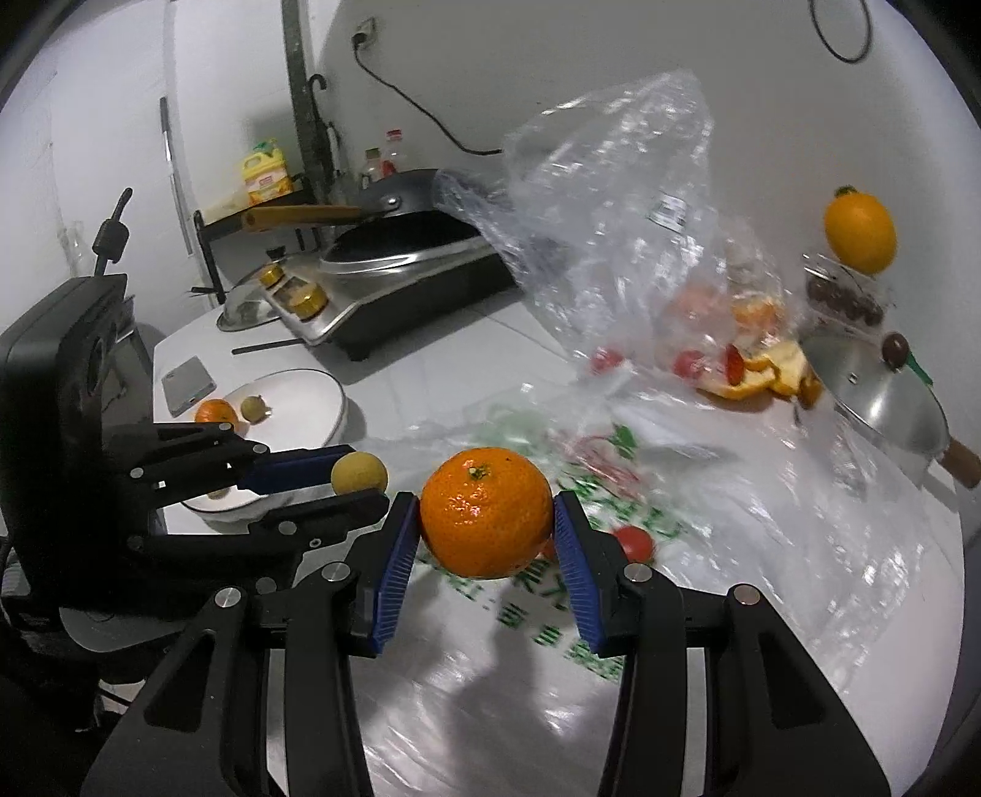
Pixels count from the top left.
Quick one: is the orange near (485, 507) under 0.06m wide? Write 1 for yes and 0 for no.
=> 1
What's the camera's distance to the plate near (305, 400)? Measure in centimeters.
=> 32.8cm
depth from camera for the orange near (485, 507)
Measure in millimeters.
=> 106mm
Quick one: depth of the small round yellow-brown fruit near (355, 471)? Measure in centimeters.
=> 16.2cm
